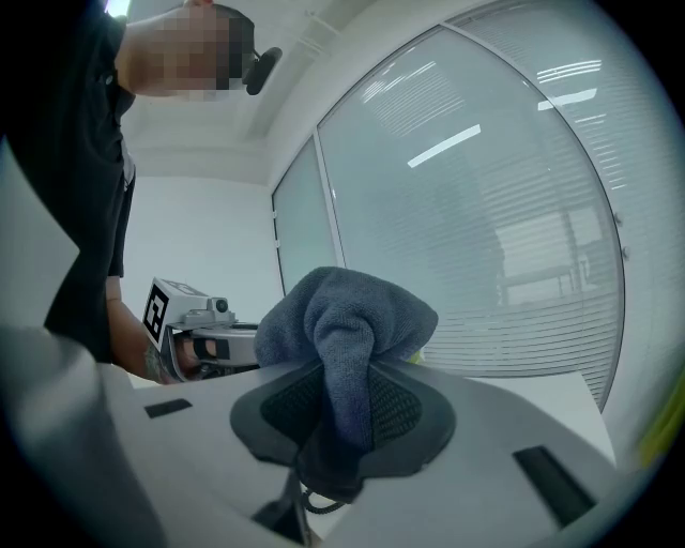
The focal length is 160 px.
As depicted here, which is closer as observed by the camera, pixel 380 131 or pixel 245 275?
pixel 380 131

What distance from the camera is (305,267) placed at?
117.7 centimetres

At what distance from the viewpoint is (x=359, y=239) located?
2.559 ft

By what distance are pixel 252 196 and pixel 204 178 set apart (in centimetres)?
54.6

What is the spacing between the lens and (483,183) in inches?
14.59

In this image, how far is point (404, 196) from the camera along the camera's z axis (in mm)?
585

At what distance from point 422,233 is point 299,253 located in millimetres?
933

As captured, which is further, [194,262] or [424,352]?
[194,262]

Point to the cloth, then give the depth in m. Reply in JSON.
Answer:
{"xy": [344, 332], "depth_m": 0.092}

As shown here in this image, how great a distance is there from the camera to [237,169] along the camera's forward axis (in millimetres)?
1446

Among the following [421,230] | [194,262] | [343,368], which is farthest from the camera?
[194,262]

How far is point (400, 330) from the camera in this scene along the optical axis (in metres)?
0.103

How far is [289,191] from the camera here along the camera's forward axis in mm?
1299

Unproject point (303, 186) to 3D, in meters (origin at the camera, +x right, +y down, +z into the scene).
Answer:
(-0.301, -0.657, 1.121)

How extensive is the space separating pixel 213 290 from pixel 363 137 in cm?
154.3

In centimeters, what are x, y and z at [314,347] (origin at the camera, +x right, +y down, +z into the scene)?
(-1.9, 4.9, 10.1)

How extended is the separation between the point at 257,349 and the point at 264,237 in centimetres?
166.4

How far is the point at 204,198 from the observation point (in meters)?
1.199
